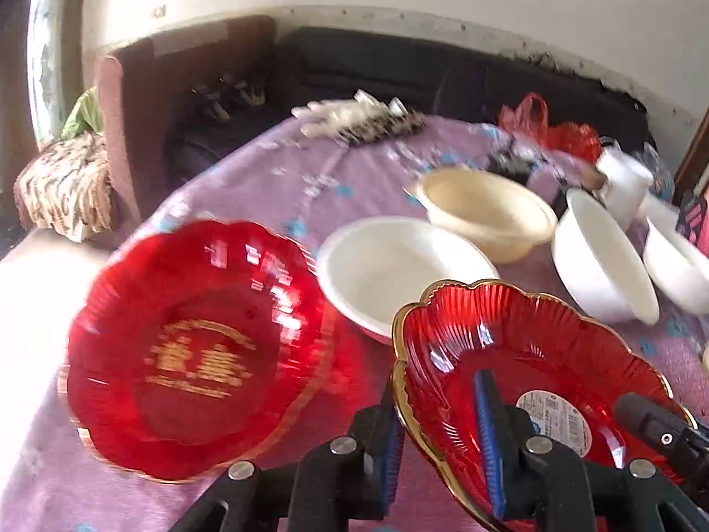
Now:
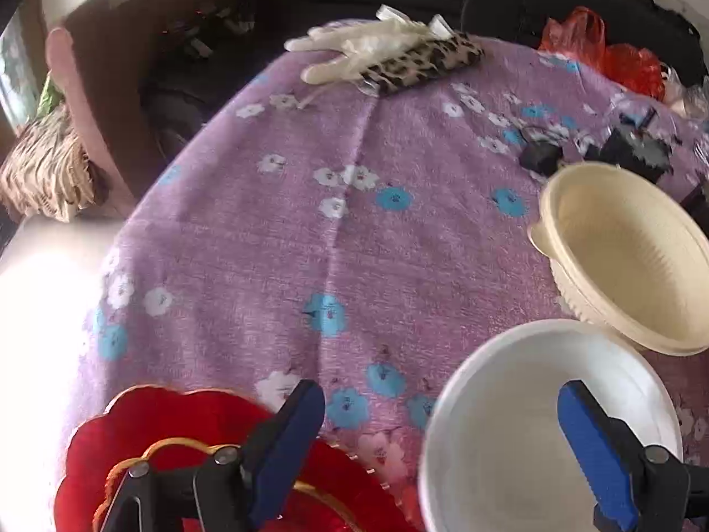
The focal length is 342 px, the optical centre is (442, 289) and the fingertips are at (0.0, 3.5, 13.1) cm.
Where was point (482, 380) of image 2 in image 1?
[355, 242]
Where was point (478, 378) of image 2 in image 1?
[351, 240]
